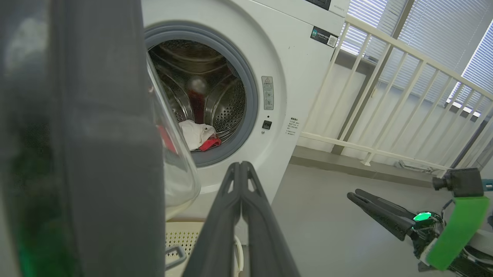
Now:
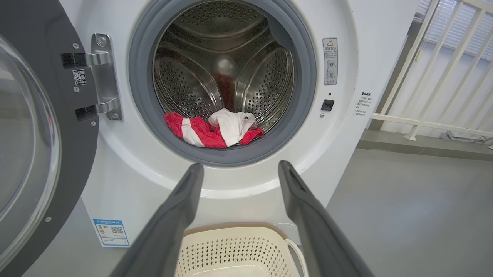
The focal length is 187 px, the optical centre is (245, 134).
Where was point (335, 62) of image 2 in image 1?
[271, 93]
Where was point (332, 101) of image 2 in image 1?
[270, 122]
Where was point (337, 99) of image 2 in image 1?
[274, 121]
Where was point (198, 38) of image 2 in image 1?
[177, 60]
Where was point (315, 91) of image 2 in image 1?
[257, 113]
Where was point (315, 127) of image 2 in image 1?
[258, 140]
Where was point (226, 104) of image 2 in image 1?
[196, 116]
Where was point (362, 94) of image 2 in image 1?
[291, 118]
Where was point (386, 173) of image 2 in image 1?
[339, 192]
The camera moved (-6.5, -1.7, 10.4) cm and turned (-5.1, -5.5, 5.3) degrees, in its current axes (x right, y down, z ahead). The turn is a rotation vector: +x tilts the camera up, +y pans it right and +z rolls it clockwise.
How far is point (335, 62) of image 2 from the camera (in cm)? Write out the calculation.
Match in image 1: (271, 93)
Lens distortion: small
Corrected for the turn = (271, 93) rotated by (5.1, 5.5, -5.3) degrees = (286, 71)
Parallax in x = 286 - 335 = -49 px
Pixels from centre = 286 - 245 = 41 px
Depth = (focal length · move right - pixels from centre · move ahead) / parallax = (187 · (-6.5) - 41 · 10.4) / (-49) = (-1215.5 - 426.4) / (-49) = -1641.9 / (-49) = 33.5 cm
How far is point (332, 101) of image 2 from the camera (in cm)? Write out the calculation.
Match in image 1: (270, 122)
Lens distortion: small
Corrected for the turn = (270, 122) rotated by (5.1, 5.5, -5.3) degrees = (287, 102)
Parallax in x = 287 - 332 = -45 px
Pixels from centre = 287 - 245 = 42 px
Depth = (focal length · move right - pixels from centre · move ahead) / parallax = (187 · (-6.5) - 42 · 10.4) / (-45) = (-1215.5 - 436.8) / (-45) = -1652.3 / (-45) = 36.7 cm
